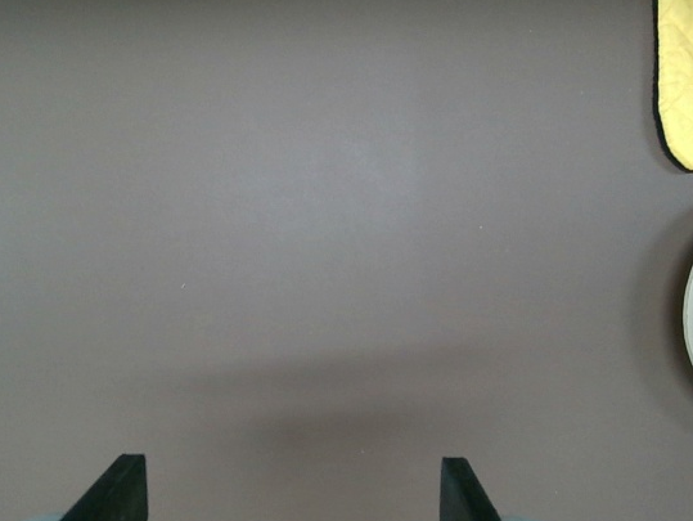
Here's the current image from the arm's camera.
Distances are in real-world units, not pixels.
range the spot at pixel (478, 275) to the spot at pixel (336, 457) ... 26.2 centimetres
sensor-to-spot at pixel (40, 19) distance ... 54.6 centimetres
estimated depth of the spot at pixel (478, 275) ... 56.4 centimetres
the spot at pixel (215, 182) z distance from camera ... 55.4 centimetres
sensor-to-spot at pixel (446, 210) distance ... 56.2 centimetres
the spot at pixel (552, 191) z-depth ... 56.5 centimetres
